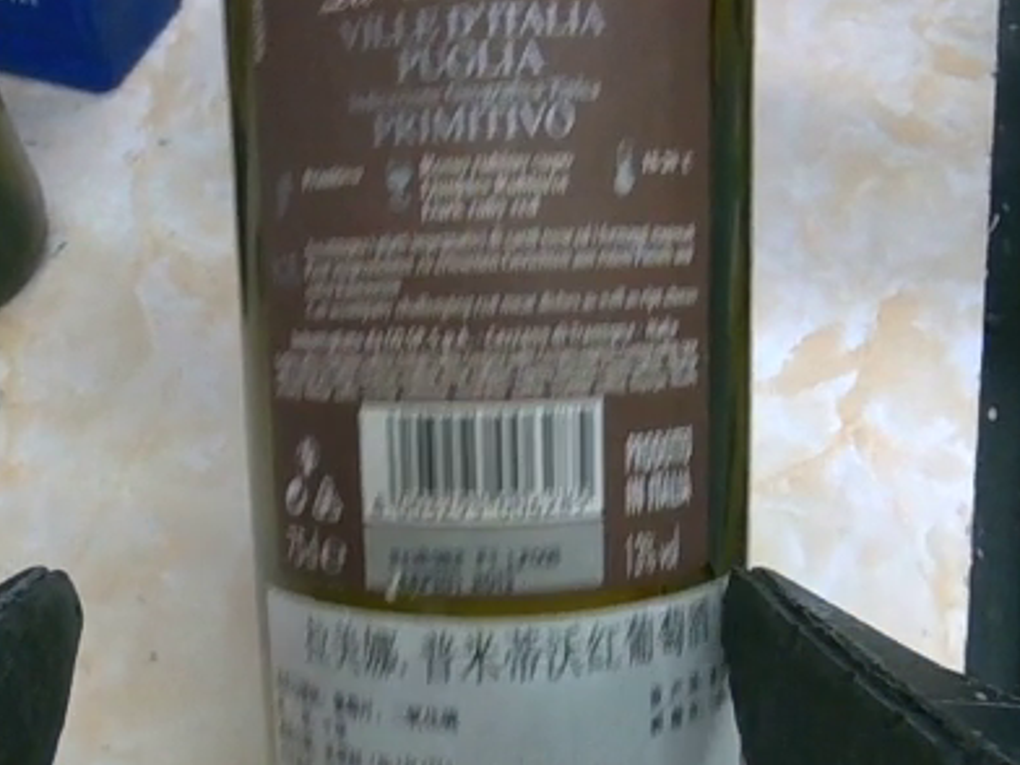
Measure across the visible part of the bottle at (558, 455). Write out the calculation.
Physical size ≈ 6.6 cm
Edge pixels: (251, 455), (745, 455)
Apparent size = 745 - 251 = 494 px
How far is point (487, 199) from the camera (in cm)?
12.9
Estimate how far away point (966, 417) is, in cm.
29.5
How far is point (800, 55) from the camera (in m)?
0.37
